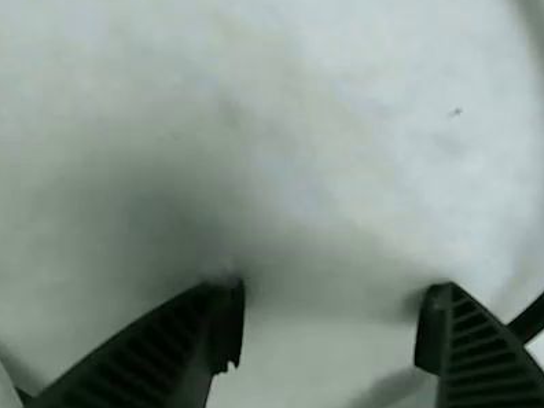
From where the picture was taken, pixel (539, 397) is about 0.094m away.
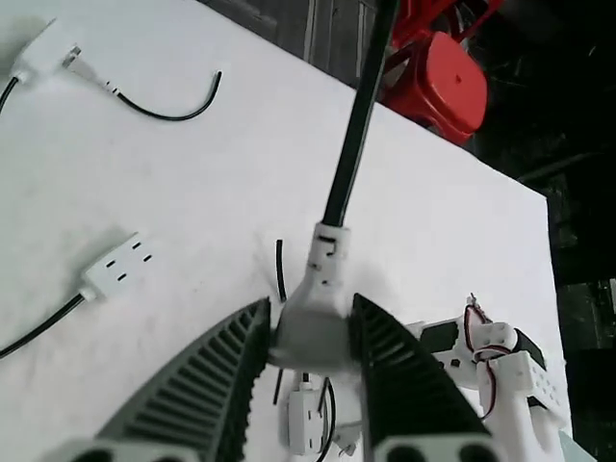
From where the picture was taken, pixel (386, 267) is about 0.536m away.
